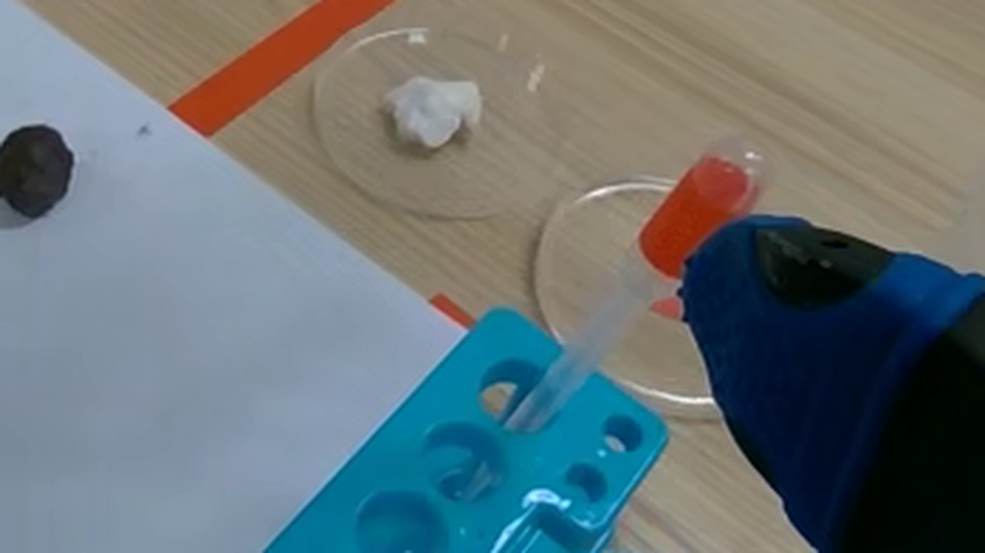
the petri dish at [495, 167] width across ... 9 centimetres
